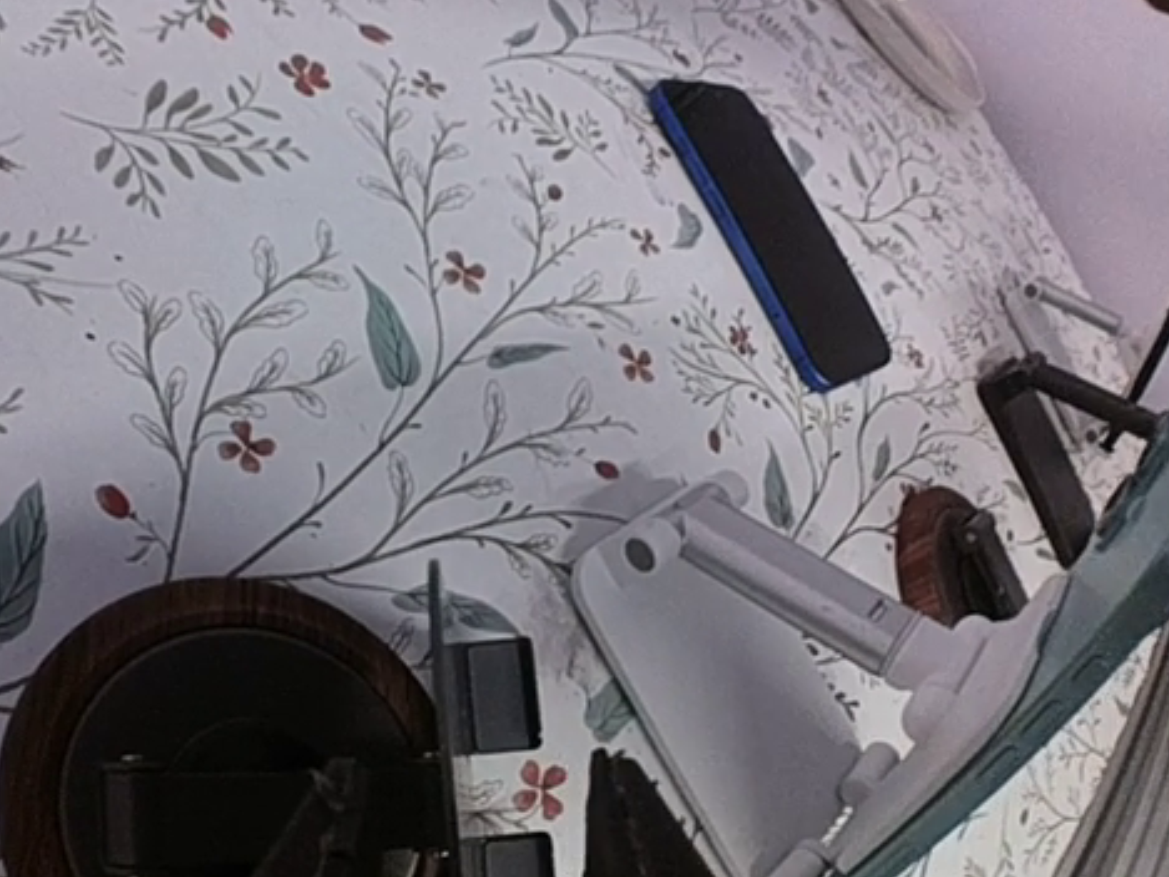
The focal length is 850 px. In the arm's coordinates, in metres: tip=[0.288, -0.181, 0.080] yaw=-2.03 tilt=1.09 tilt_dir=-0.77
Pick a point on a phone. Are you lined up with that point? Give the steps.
Phone: pixel (791, 257)
Spot straight below the gripper: (287, 806)
Gap right in the picture ≈ 0.182 m
Gap up in the picture ≈ 0.206 m
Picture right, in the arm's axes = (cos(yaw), sin(yaw)) = (cos(-2.03), sin(-2.03)) = (-0.443, -0.896)
Picture up, in the arm's axes = (-sin(yaw), cos(yaw)) = (0.896, -0.443)
Move = gap right × picture right + gap up × picture up = 0.182 × (-0.443, -0.896) + 0.206 × (0.896, -0.443) = (0.104, -0.254) m
Goal = tip + move = (0.288, -0.181) + (0.104, -0.254) = (0.392, -0.435) m
Distance to move = √(0.104² + (-0.254)²) = 0.274 m
Lined up (within 0.02 m)? 0.274 ≥ 0.02, so no
